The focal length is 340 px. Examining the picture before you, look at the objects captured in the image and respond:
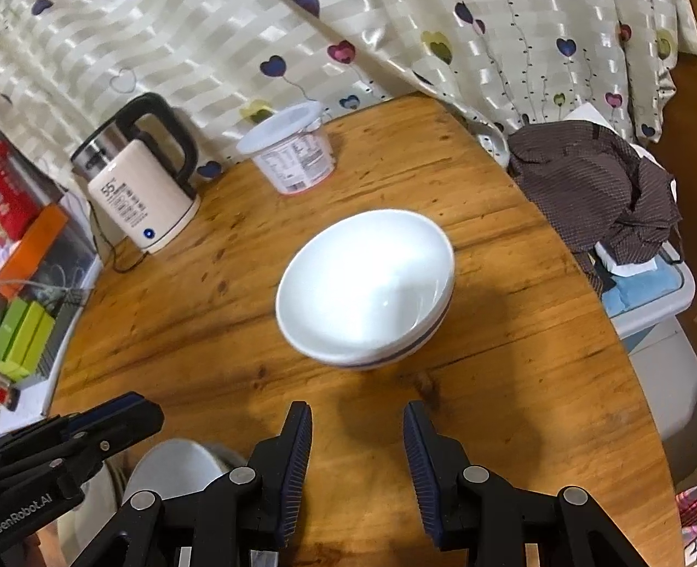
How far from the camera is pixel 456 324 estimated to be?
0.220 meters

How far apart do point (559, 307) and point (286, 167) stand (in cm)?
32.5

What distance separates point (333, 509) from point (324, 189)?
1.128ft

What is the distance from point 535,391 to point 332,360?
0.398 ft

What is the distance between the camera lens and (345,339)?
212 mm

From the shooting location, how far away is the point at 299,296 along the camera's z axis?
218 millimetres

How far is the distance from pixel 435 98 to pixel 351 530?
22.76 inches

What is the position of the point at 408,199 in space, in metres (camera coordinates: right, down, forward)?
(0.059, -0.085, 0.328)

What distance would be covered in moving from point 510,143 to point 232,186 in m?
0.529

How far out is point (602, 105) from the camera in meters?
0.524

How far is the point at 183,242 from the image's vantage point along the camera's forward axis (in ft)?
1.589

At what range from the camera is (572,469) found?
5.20 inches

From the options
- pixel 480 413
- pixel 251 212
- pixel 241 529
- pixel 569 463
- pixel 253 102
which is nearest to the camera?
pixel 241 529

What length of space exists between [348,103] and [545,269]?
52.5cm

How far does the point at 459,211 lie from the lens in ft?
0.950

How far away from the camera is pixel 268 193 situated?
45.9cm

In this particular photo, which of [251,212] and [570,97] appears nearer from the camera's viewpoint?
[251,212]

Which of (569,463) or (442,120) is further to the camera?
(442,120)

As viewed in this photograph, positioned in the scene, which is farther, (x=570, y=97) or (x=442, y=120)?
(x=570, y=97)

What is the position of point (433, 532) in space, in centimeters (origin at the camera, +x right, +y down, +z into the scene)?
(2.0, 5.8, 6.1)

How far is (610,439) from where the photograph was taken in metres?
0.131

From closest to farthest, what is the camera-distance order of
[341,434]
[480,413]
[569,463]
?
[569,463], [480,413], [341,434]

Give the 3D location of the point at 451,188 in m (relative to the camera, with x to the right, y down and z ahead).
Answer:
(0.101, -0.096, 0.315)
